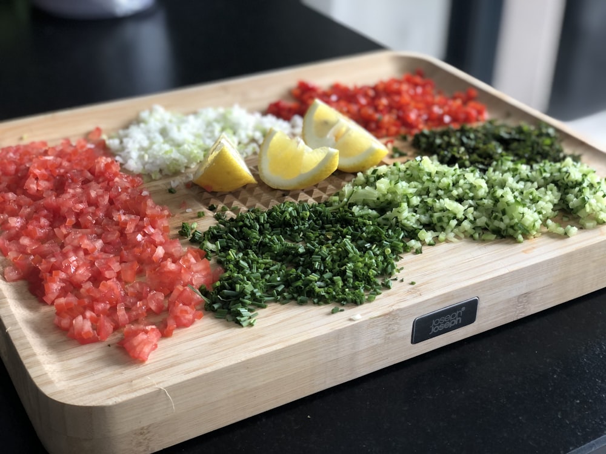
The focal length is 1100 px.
1. How wide does the hand have to open to take the diced tomato located at 140,341 (m)? Just the number.
0.023
2. which is deeper the lemon wedge located at 342,137 or the diced tomato located at 140,341
lemon wedge
3. Please report the distance between the lens and the green vegetable pile located at 297,258. (in m) Just the number.
0.705
4. Please tell me how long the lemon wedge located at 342,137 is. (in m) Just the number.
0.067
